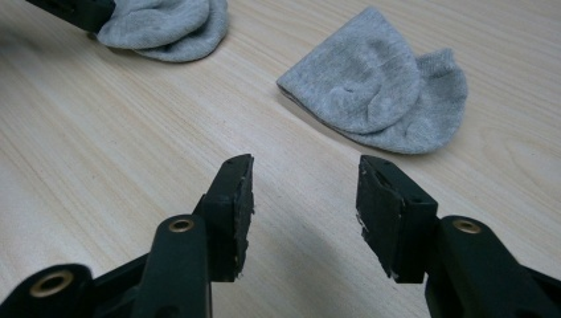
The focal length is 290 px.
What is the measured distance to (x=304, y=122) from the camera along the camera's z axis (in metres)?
0.16

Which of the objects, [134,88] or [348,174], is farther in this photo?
[134,88]

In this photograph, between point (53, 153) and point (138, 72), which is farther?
point (138, 72)

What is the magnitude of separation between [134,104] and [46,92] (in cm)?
5.5

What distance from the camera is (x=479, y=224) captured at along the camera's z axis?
2.58 inches

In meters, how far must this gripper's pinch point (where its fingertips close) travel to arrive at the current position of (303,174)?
0.03

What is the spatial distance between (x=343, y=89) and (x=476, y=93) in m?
0.09

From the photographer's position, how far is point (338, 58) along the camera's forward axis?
0.17 metres

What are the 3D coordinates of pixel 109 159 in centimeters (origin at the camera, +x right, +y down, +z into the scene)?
(-8.8, 0.0, 14.7)

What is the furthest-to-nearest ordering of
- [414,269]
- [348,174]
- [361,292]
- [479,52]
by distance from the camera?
[479,52], [348,174], [361,292], [414,269]

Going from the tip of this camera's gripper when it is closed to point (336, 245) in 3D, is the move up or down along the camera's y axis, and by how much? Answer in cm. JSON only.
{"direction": "down", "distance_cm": 3.2}

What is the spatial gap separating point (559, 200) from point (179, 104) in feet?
0.67

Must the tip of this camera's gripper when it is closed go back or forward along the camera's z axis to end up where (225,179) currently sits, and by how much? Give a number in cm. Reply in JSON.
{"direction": "back", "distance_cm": 3.1}

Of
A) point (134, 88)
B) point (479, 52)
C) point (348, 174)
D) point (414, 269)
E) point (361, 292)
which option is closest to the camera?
point (414, 269)

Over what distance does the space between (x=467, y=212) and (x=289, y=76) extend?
115 mm

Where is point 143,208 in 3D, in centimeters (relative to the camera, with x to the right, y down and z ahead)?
(-6.3, 2.3, 13.3)

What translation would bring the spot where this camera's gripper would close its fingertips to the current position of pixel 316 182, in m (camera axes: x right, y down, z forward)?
(0.009, 0.005, 0.031)

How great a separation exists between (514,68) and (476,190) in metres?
0.11

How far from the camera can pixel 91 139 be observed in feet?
0.50

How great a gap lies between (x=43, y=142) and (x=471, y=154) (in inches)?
9.04

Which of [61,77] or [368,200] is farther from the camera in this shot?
[61,77]

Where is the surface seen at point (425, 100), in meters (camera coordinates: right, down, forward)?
(0.083, -0.034, 0.164)

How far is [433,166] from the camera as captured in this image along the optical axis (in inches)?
5.91

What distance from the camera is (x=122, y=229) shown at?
127mm

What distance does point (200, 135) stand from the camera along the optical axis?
0.512 feet

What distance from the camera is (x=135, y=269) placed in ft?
0.21

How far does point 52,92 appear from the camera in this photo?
0.559ft
